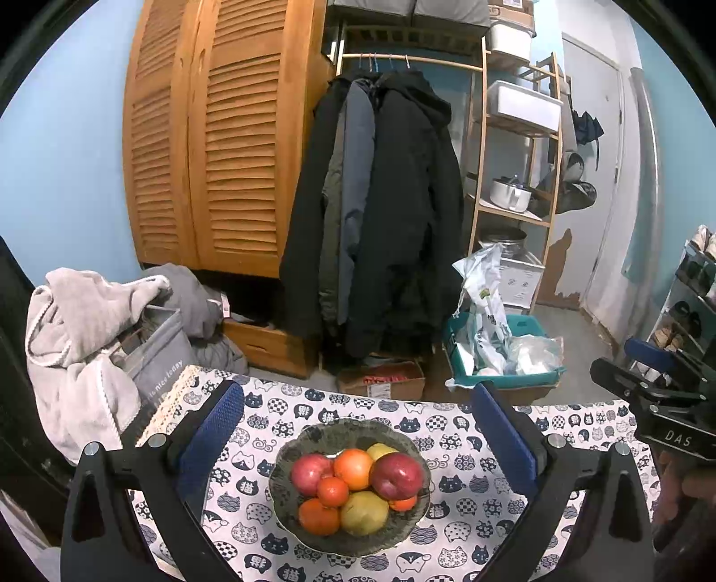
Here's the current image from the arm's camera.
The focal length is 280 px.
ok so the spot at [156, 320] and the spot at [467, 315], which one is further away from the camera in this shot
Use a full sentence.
Comparing how far the spot at [156, 320] and the spot at [467, 315] are from the camera, the farther is the spot at [467, 315].
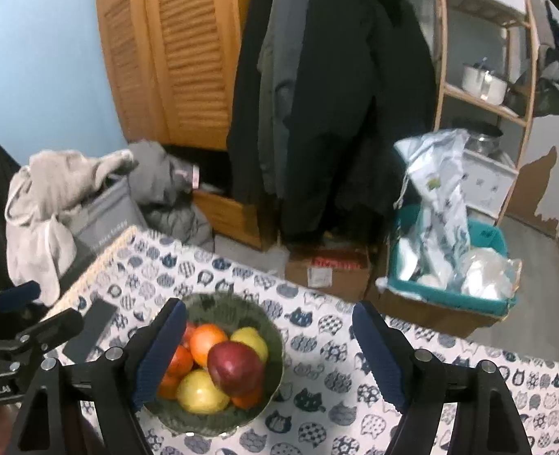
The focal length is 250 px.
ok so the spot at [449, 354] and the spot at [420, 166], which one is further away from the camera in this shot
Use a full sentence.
Comparing how far the spot at [449, 354] and the spot at [420, 166] are from the camera, the farther is the spot at [420, 166].
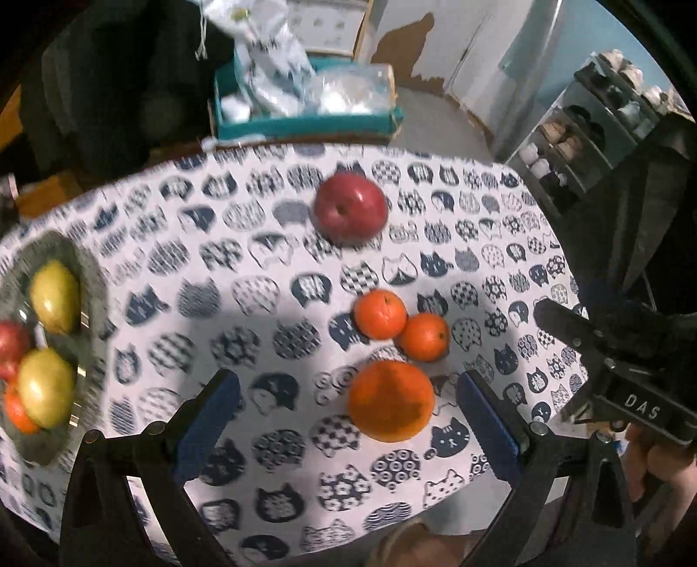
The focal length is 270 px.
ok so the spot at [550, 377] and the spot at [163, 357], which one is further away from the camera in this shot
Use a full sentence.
Comparing how far the spot at [550, 377] and the spot at [163, 357] are from the camera, the farther is the spot at [550, 377].
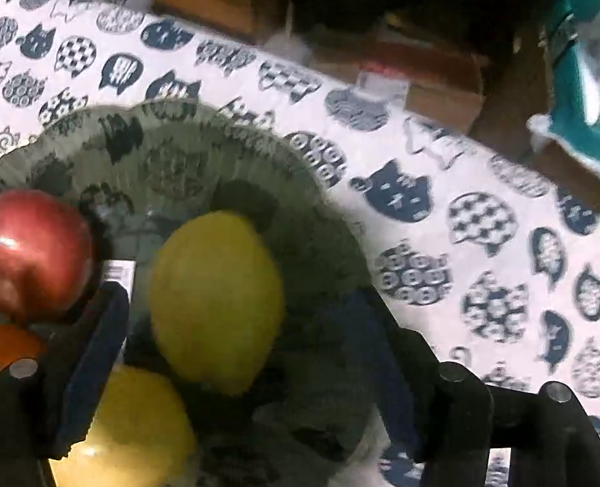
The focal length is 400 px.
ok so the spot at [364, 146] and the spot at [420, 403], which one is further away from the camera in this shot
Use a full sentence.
Comparing how far the spot at [364, 146] and the spot at [420, 403] are from the camera, the farther is the spot at [364, 146].
